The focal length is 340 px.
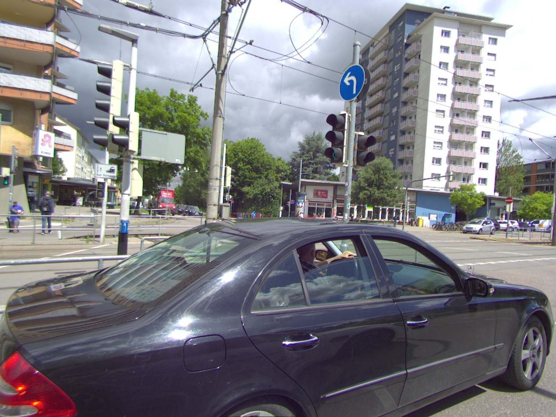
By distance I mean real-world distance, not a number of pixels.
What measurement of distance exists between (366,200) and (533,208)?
29.7 metres

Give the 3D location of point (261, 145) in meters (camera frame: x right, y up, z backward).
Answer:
(-3.12, 11.20, -63.28)

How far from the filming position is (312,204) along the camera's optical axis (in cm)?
5739

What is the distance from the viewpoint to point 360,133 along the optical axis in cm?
607

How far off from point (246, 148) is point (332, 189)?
55.3 ft

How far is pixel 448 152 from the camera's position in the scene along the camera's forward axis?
207 ft

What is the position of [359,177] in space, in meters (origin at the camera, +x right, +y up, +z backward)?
(11.10, 4.03, -47.10)

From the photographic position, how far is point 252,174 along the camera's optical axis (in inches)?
2346

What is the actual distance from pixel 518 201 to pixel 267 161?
46229mm

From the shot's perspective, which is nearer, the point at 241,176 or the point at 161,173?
the point at 161,173

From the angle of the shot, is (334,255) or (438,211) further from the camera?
(438,211)

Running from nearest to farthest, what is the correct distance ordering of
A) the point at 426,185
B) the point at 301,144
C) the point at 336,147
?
the point at 336,147
the point at 426,185
the point at 301,144

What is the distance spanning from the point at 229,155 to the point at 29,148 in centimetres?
4284

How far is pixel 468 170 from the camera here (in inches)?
2507

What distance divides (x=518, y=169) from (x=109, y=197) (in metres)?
84.9

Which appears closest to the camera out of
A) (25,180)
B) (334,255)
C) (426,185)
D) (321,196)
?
(334,255)

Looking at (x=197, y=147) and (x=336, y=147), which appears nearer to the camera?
(x=336, y=147)

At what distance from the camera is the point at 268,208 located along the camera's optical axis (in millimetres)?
57440

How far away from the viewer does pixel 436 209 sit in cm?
5950

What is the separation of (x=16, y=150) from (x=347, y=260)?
20.8 metres

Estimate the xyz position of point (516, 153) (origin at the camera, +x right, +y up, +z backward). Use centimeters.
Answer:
(5487, 1222, -8137)

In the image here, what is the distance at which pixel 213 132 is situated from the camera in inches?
396

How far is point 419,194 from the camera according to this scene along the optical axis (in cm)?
5887
